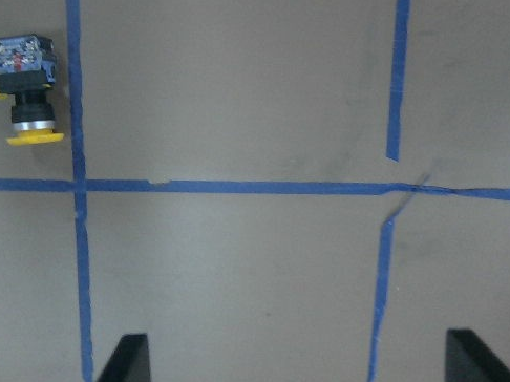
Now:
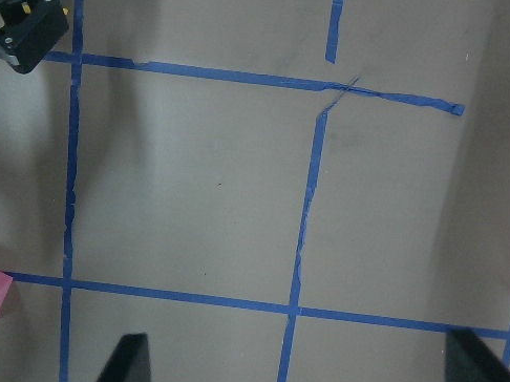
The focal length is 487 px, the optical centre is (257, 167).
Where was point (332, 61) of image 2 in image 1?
[394, 158]
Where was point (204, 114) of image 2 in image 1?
[242, 236]
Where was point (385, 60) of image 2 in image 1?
[460, 151]
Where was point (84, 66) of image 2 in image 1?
[90, 194]
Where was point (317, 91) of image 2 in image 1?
[379, 195]
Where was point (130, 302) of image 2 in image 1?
out of view
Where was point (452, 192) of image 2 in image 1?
out of view
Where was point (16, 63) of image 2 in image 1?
moved
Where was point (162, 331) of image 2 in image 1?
out of view
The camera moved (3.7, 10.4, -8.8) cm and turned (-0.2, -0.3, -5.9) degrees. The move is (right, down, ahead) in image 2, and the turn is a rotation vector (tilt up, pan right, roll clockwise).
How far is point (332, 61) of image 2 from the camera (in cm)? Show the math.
Match in image 1: (394, 158)
Lens distortion: small
With the camera's turn undone = (394, 158) rotated by (0.2, 0.3, 5.9) degrees = (397, 171)
Parallax in y = 171 − 61 = 110 px
Pixels from centre = 171 − 167 = 4 px
Depth = (focal length × move down − pixels from centre × move ahead) ÷ parallax = (487 × 10.4 − 4 × (-8.8)) ÷ 110 = (5064.8 − (-35.2)) ÷ 110 = 5100 ÷ 110 = 46.4 cm
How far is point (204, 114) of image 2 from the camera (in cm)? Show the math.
Match in image 1: (242, 236)
Lens distortion: small
With the camera's turn undone = (242, 236) rotated by (0.2, 0.3, 5.9) degrees = (238, 232)
Parallax in y = 232 − 114 = 118 px
Pixels from centre = 232 − 167 = 65 px
Depth = (focal length × move down − pixels from centre × move ahead) ÷ parallax = (487 × 10.4 − 65 × (-8.8)) ÷ 118 = (5064.8 − (-572)) ÷ 118 = 5636.8 ÷ 118 = 47.8 cm
